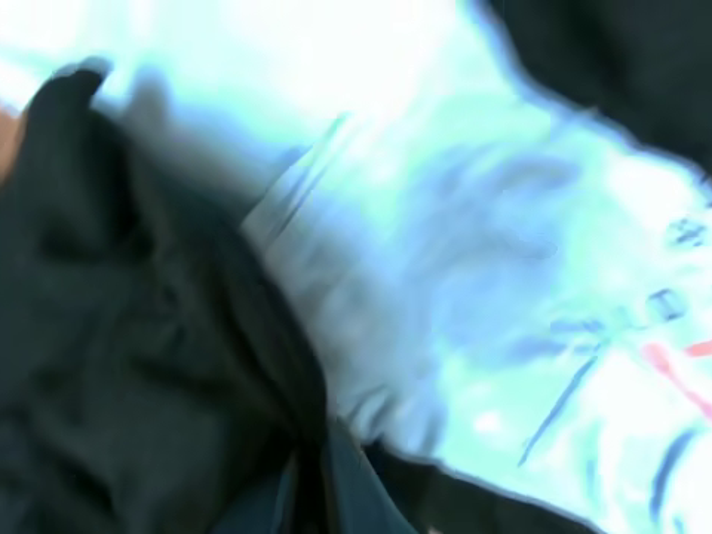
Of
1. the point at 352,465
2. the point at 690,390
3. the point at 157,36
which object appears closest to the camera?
the point at 352,465

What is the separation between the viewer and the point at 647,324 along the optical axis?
0.798 ft

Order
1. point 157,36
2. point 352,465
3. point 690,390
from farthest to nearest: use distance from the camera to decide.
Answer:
point 690,390, point 157,36, point 352,465

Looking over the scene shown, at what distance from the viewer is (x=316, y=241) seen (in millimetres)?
233

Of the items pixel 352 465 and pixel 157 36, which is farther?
pixel 157 36

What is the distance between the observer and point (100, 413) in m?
0.255

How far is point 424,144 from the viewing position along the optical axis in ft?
0.737

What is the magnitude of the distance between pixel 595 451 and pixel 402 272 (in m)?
0.133

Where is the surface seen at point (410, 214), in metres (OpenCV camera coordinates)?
(0.025, -0.025, 0.231)

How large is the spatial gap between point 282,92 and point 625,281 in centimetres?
18.4

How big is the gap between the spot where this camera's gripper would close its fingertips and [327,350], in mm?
150

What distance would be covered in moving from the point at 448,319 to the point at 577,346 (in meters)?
0.064

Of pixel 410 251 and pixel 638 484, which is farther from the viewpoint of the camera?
pixel 638 484

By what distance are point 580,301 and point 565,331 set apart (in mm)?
16

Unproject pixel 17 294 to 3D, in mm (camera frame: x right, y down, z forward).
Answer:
(-195, 16, 257)

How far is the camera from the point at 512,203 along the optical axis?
23.6 cm

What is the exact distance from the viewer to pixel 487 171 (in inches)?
9.12

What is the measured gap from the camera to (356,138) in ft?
0.728

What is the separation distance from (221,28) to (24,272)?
0.173 metres

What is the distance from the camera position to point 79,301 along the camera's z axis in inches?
9.92

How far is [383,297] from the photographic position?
0.240 metres

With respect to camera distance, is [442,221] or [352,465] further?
[442,221]

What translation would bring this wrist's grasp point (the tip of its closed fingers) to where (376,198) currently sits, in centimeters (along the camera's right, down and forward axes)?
(1.8, -6.7, 13.4)

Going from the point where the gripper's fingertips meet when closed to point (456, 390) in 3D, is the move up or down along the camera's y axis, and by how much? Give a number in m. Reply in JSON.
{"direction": "down", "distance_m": 0.028}

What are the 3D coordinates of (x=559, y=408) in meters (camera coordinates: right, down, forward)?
(0.101, 0.071, 0.251)

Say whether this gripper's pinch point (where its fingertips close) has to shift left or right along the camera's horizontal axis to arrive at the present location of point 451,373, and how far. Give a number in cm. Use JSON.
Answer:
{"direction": "right", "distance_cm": 5.7}

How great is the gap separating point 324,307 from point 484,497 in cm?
13.2
